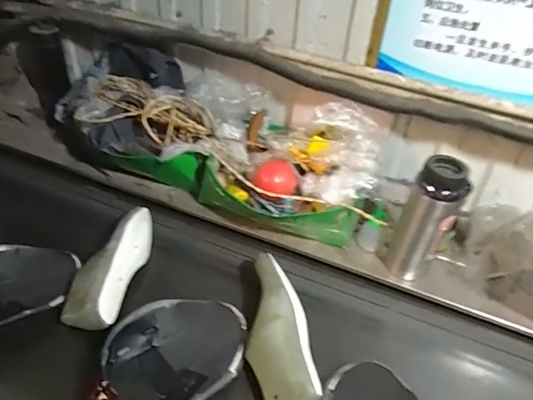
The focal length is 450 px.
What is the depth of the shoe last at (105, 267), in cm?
77.8
